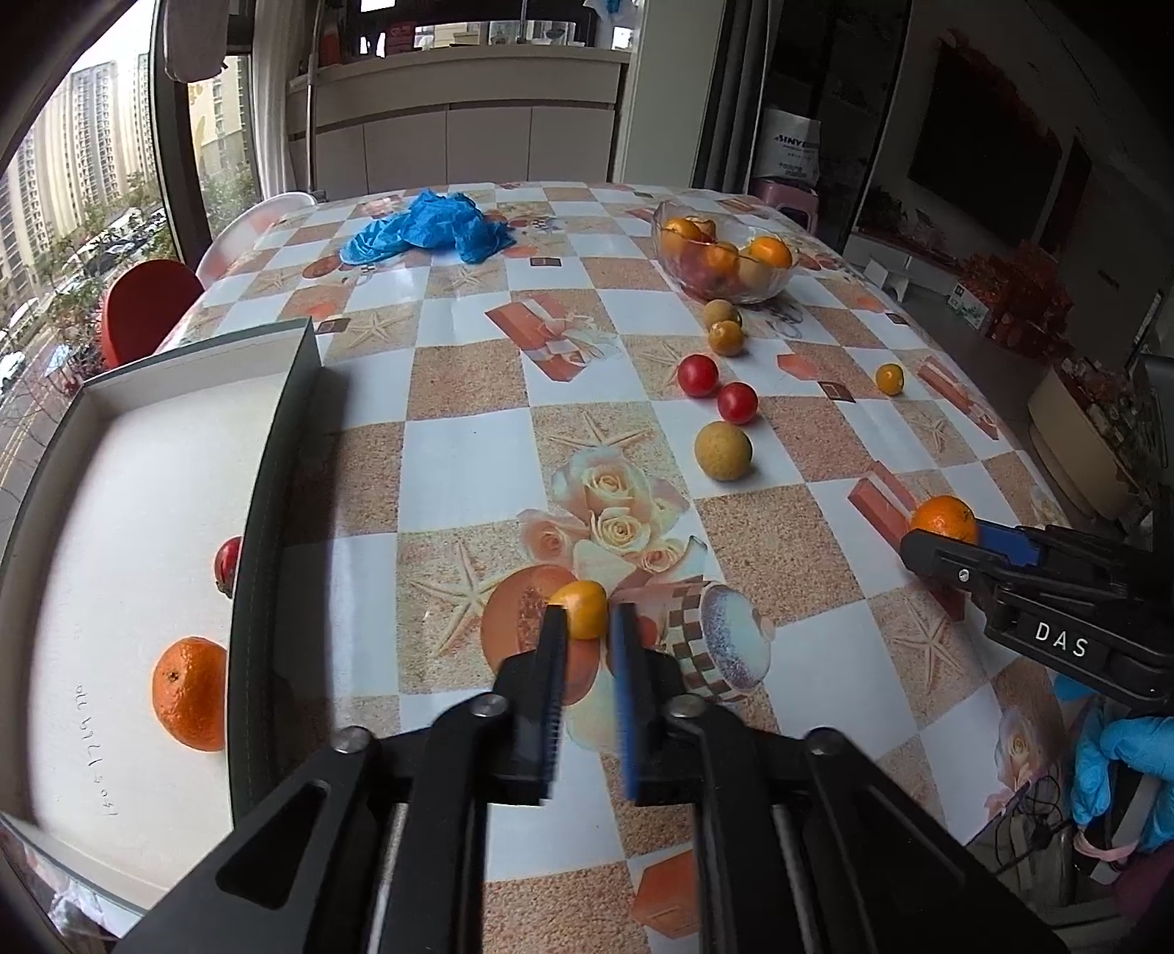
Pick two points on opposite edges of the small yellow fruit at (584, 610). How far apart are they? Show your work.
Physical size ≈ 2.2 cm
Edge pixels: (567, 584), (602, 636)
Size in pixels = √((602 - 567)² + (636 - 584)²) = 63 px
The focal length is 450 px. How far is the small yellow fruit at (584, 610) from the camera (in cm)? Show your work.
Distance from the camera = focal length × physical size / size in pixels = 450 × 2.2 / 63 = 15.7 cm
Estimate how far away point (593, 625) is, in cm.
14.8
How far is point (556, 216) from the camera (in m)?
0.42
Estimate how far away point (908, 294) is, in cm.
203.5
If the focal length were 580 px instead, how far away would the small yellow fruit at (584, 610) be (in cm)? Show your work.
Distance from the camera = focal length × physical size / size in pixels = 580 × 2.2 / 63 = 20.3 cm
